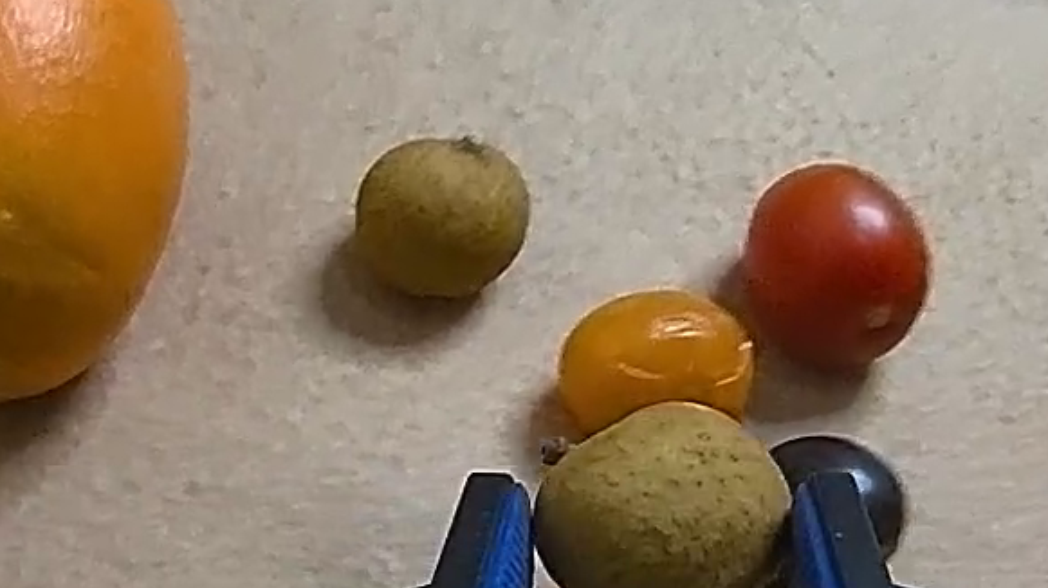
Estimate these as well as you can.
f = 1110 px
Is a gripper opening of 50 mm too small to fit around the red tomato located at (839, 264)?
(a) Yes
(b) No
b
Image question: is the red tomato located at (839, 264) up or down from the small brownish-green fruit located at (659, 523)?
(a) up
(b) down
a
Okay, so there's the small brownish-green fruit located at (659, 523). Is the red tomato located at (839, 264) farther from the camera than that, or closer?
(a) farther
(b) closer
a
